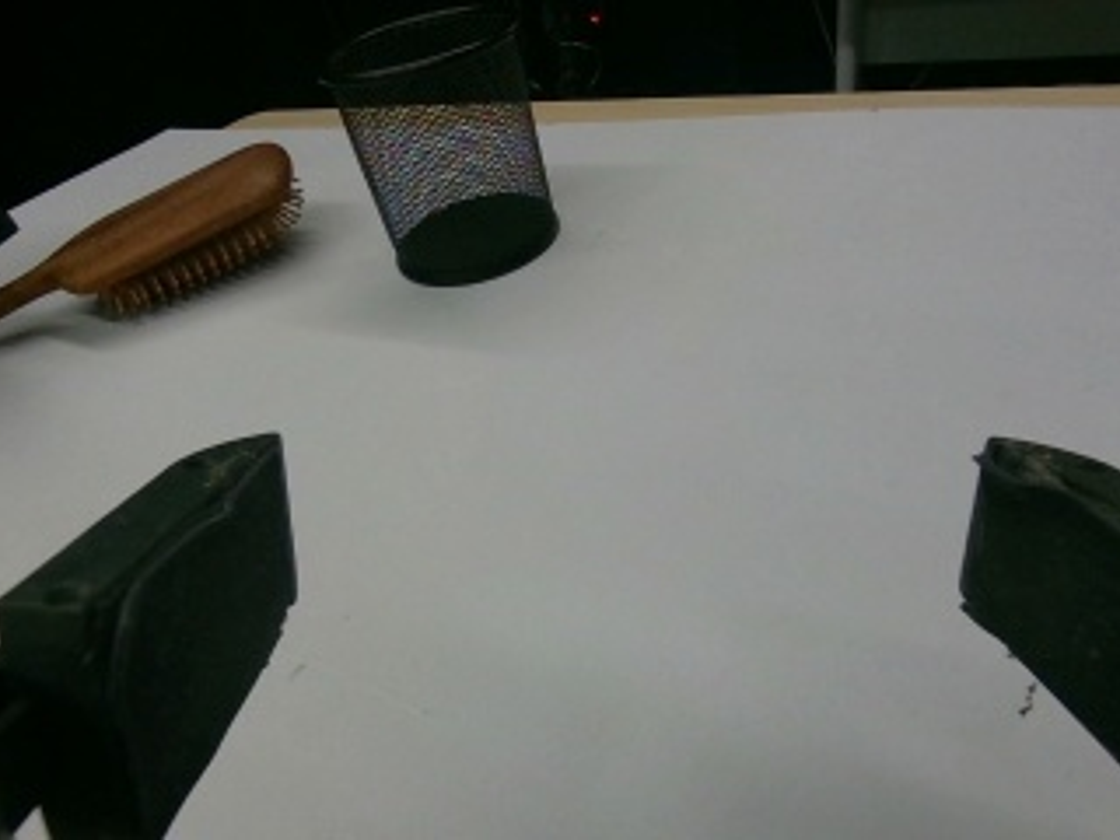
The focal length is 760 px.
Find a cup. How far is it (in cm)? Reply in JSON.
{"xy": [449, 148], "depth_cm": 31.2}
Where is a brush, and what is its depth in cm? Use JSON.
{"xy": [169, 225], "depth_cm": 37.2}
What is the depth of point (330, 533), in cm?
24.4
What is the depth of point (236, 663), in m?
0.075
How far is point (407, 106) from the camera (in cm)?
29.9
